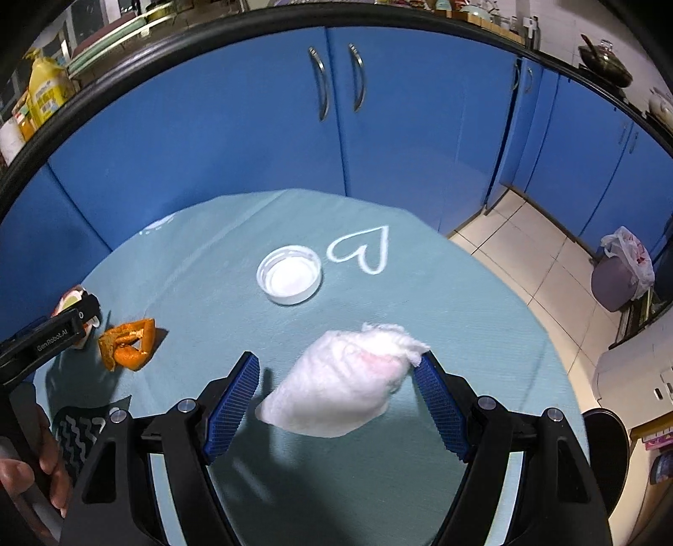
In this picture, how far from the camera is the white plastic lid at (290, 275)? The camera is 6.2 inches from the white plastic lid at (290, 275).
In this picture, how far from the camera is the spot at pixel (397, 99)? The camera is 13.8 inches from the spot at pixel (397, 99).
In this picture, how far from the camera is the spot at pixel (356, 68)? The camera is 10.6 inches from the spot at pixel (356, 68).
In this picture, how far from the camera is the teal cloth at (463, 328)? The camera is 5.3 inches from the teal cloth at (463, 328).
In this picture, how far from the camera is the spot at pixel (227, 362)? The camera is 5.4 inches from the spot at pixel (227, 362).
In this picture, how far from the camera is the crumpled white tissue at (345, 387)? The camera is 4.0 inches from the crumpled white tissue at (345, 387).
